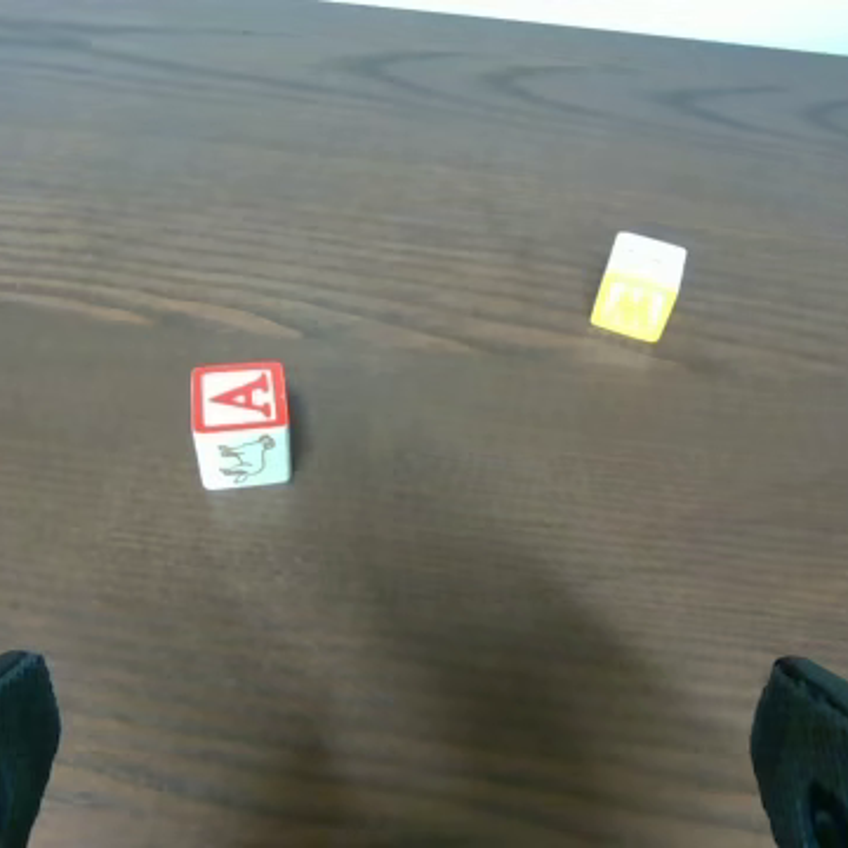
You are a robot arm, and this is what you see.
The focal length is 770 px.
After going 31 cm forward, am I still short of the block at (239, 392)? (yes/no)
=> no
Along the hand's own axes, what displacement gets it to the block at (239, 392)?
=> 2.0 in left, 1.1 in down, 6.2 in forward
